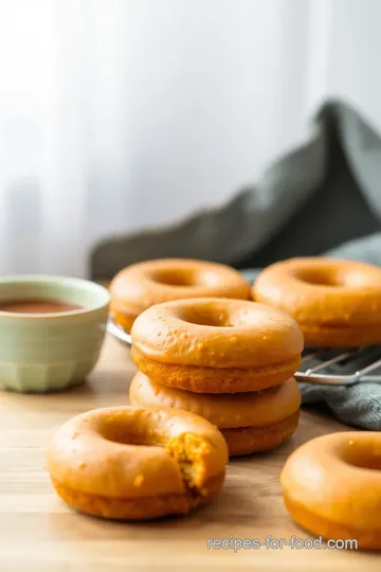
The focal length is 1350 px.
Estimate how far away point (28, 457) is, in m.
0.659
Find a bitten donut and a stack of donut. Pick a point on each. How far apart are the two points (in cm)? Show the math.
Bitten donut: at (137, 463), depth ~ 58.8 cm
Stack of donut: at (221, 368), depth ~ 64.5 cm
Gap in the image plane ~ 5.4 cm
Depth gap = 64.5 - 58.8 = 5.7 cm
Straight-line distance = sqrt(gap in the image plane**2 + depth gap**2) = sqrt(5.4**2 + 5.7**2) = 7.9 cm
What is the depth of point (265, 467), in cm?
65.3
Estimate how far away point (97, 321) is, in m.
0.753
